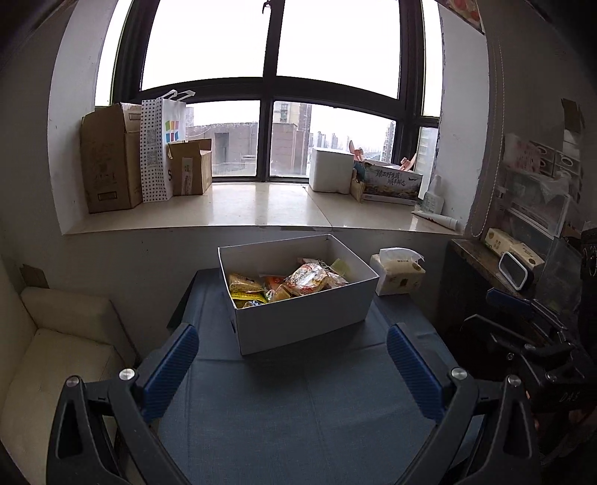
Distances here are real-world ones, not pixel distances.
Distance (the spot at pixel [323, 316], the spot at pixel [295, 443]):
0.24 meters.
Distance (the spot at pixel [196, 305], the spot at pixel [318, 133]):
0.96 meters.
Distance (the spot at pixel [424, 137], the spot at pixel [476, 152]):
0.41 meters.
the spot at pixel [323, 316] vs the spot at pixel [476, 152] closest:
The spot at pixel [323, 316].
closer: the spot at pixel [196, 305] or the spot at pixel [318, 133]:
The spot at pixel [196, 305].
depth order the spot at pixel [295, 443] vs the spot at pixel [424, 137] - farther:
The spot at pixel [424, 137].
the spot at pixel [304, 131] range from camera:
1.00 meters.
